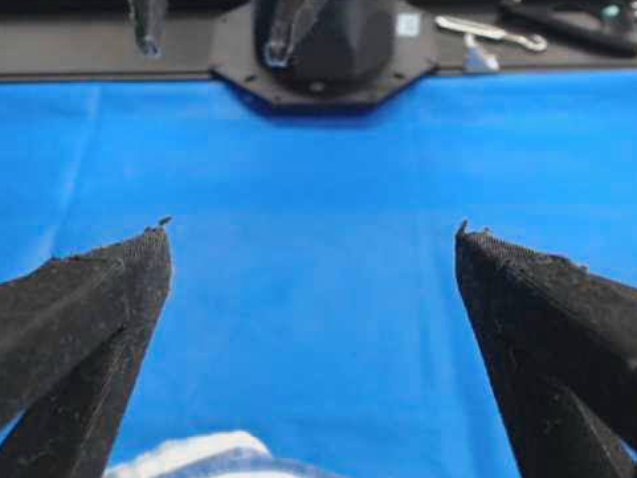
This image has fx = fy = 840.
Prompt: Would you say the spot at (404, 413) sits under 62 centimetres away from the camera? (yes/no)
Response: Yes.

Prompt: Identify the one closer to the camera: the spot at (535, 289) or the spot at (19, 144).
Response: The spot at (535, 289).

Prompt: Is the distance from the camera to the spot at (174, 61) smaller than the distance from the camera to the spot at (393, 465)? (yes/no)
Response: No.

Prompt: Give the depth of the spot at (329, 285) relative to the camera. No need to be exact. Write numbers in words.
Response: Fifty-seven centimetres.

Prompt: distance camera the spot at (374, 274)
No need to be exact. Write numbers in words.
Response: Fifty-eight centimetres.

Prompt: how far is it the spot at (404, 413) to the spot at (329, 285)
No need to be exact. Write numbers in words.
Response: Eleven centimetres.

